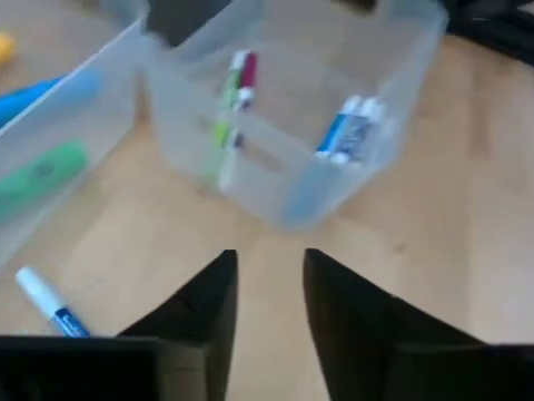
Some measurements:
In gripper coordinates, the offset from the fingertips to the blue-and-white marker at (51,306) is 10.0cm to the left, 5.7cm down and 5.7cm forward.
